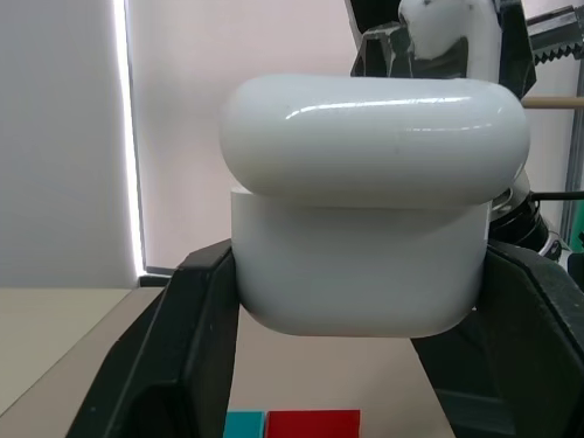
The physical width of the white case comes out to 4.9 centimetres.
